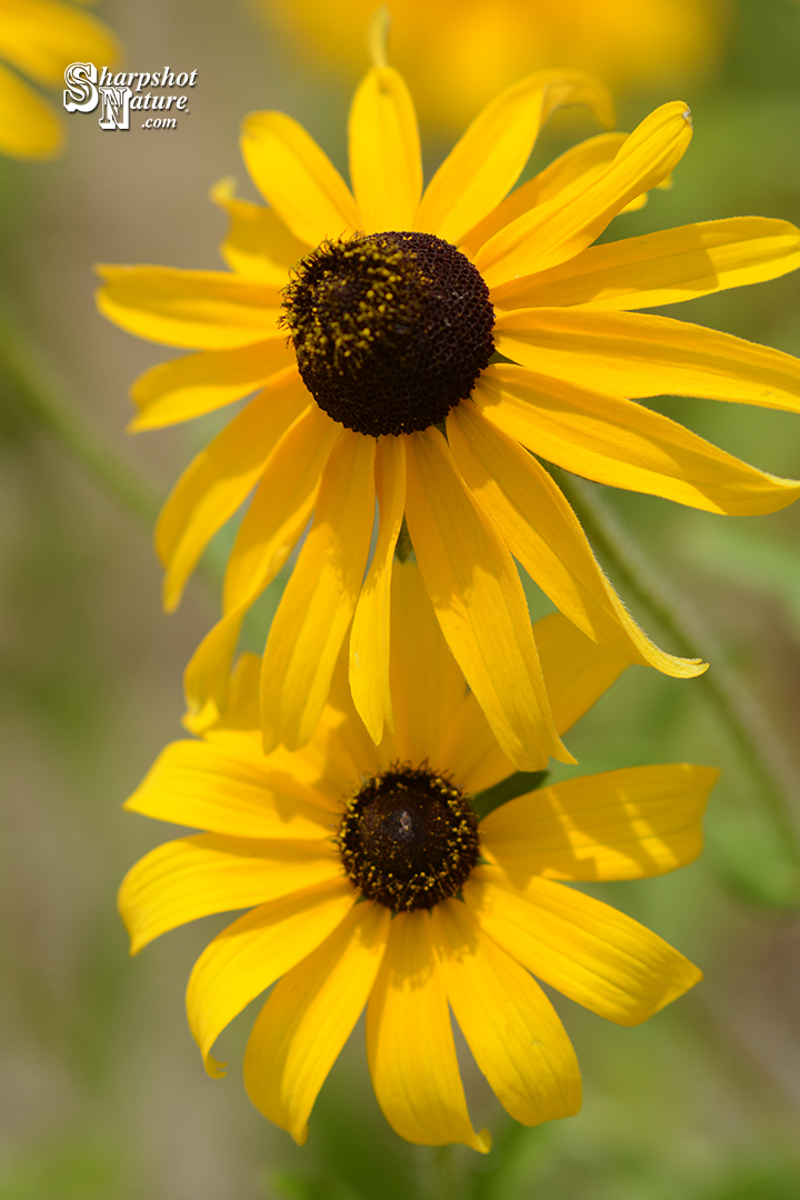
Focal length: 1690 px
Query: Ignore everything else; how wide is the lower yellow flower @ (412,886) in centimeters? Return JSON.
Result: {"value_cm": 5.3}
Query: Measure the lower yellow flower @ (412,886) to the flower disc florets @ (390,329), straight line. (Unit: centimeters) Return JSON.
Result: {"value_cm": 5.0}
Query: If I'm looking through this camera, how far away is the flower disc florets @ (390,329) in centimeters? Return JSON.
Result: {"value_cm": 14.4}
